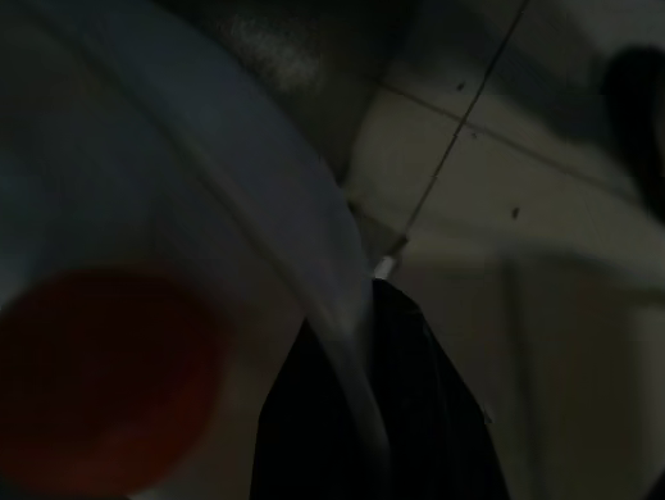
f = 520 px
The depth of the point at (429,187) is 68.5 cm.
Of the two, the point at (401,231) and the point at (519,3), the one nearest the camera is the point at (519,3).
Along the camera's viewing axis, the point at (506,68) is 62.3 cm out.
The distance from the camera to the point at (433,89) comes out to 65.5 cm.
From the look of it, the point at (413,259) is 71.0 cm from the camera.
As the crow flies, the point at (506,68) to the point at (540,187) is 14.9 cm.
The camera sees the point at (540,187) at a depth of 64.1 cm.
